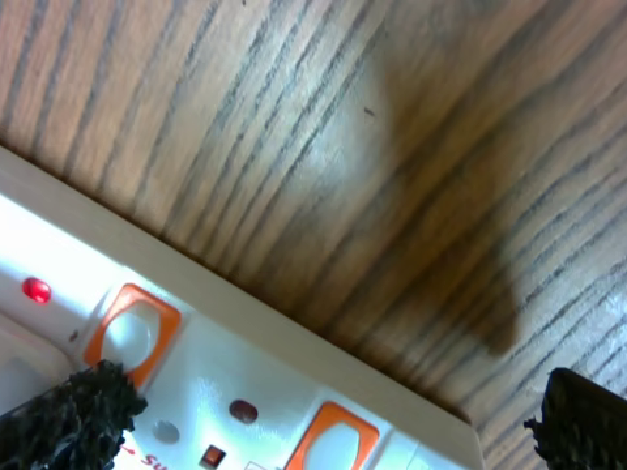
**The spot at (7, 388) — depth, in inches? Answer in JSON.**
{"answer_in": 3.2}

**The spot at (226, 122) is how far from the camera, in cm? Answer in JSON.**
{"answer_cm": 10.2}

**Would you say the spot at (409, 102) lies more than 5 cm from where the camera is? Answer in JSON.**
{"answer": true}

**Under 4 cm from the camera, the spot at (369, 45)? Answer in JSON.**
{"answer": false}

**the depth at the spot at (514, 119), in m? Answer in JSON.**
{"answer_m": 0.089}

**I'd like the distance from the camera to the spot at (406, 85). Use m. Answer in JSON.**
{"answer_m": 0.091}

